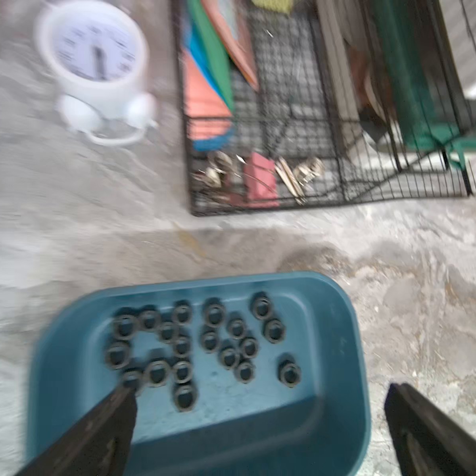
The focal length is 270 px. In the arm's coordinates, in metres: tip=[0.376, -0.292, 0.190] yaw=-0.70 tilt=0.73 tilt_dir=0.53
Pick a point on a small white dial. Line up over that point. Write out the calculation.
Small white dial: at (98, 54)
Going straight down, the gripper lands at: (209, 338)
Gap right in the picture ≈ -0.114 m
Gap up in the picture ≈ 0.243 m
Picture right, in the arm's axes = (cos(yaw), sin(yaw)) = (cos(-0.70), sin(-0.70)) = (0.765, -0.644)
Picture up, in the arm's axes = (-sin(yaw), cos(yaw)) = (0.644, 0.765)
Move = gap right × picture right + gap up × picture up = -0.114 × (0.765, -0.644) + 0.243 × (0.644, 0.765) = (0.069, 0.259) m
Target = tip + move = (0.376, -0.292) + (0.069, 0.259) = (0.445, -0.033) m
Distance to move = √(0.069² + 0.259²) = 0.268 m
Lined up before moving (within 0.02 m)? 0.268 ≥ 0.02, so no
